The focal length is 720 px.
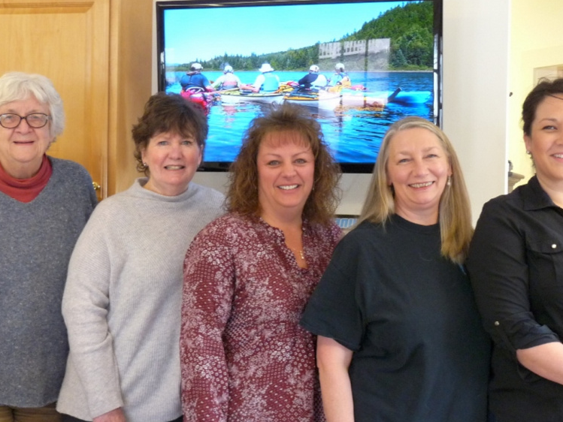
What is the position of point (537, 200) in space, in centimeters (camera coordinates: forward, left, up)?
(166, -60, 2)

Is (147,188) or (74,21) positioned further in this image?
(74,21)

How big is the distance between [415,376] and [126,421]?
2.60 ft

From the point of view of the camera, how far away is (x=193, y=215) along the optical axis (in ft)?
6.71

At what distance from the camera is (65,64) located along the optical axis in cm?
287

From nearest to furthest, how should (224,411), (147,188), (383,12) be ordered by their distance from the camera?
1. (224,411)
2. (147,188)
3. (383,12)

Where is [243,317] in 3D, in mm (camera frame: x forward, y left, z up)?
(1708, 90, -252)

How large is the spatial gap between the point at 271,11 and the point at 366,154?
2.23 feet

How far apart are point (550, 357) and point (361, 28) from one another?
5.32 feet

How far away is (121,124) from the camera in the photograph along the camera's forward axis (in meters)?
2.84

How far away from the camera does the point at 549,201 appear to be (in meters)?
1.65

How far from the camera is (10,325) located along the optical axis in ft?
6.69

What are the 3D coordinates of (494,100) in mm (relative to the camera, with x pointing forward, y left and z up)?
(2768, -829, 433)

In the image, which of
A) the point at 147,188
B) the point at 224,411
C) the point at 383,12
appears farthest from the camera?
the point at 383,12

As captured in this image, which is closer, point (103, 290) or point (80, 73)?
point (103, 290)

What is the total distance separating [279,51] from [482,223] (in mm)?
1426

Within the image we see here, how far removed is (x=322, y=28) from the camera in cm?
278

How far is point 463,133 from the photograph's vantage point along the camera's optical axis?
2.80 m

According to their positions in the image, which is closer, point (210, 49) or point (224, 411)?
point (224, 411)

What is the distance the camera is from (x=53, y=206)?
2142 mm

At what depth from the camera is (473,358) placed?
163 centimetres

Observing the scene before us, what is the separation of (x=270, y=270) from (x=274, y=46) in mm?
1380

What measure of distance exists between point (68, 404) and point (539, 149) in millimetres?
1393
